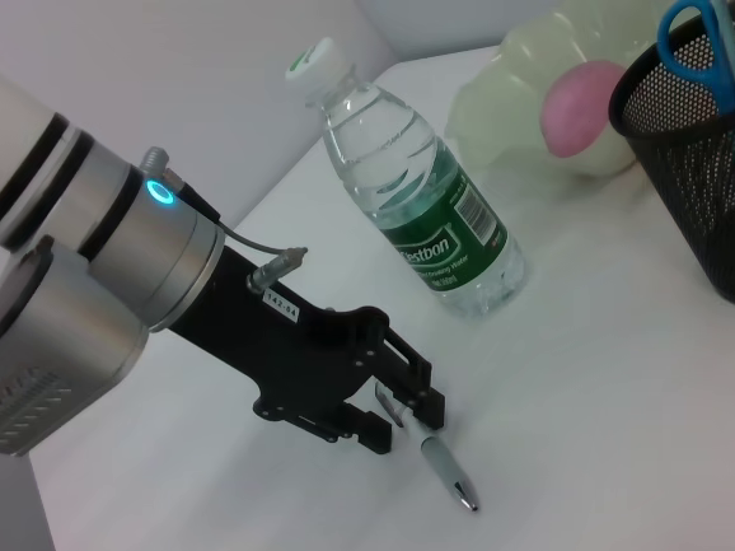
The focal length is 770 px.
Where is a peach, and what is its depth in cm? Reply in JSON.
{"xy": [577, 103], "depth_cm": 45.2}
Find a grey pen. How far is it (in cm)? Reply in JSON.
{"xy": [446, 475], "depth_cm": 38.5}
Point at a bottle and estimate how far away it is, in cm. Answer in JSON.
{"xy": [419, 205], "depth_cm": 41.4}
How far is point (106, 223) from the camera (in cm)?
29.9
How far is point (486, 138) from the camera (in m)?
0.529
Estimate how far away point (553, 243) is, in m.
0.468
